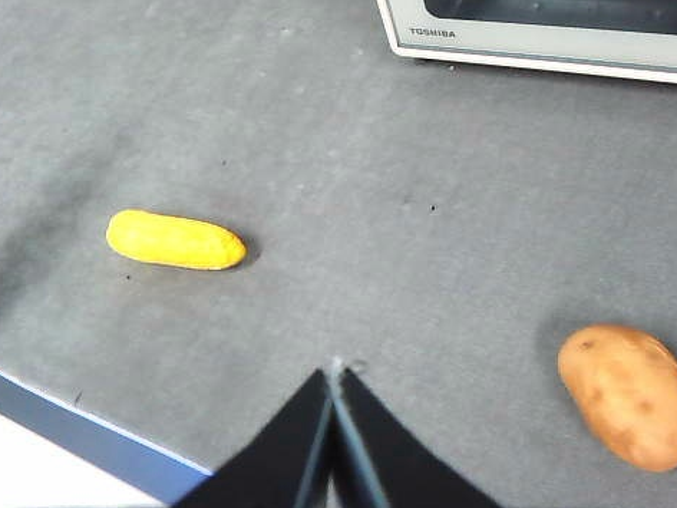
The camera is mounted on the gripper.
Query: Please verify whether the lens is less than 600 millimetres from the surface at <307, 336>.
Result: Yes.
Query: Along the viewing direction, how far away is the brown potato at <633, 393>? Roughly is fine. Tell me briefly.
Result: The brown potato at <633, 393> is at a depth of 360 millimetres.
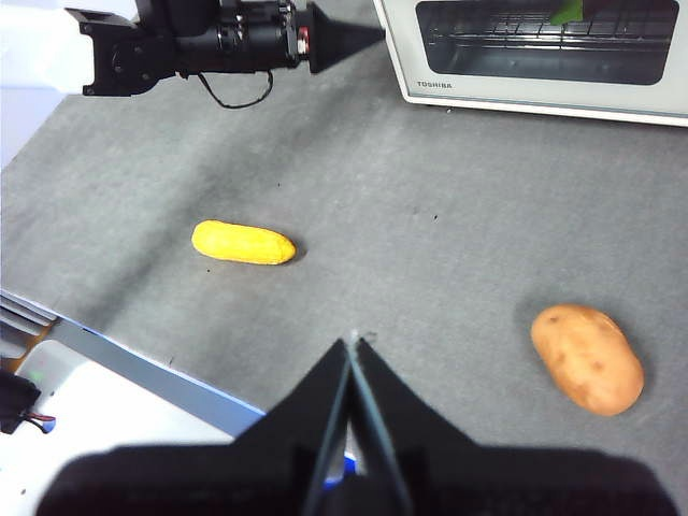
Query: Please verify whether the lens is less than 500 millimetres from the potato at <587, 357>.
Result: Yes.
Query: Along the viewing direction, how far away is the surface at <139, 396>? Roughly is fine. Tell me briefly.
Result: The surface at <139, 396> is at a depth of 532 millimetres.
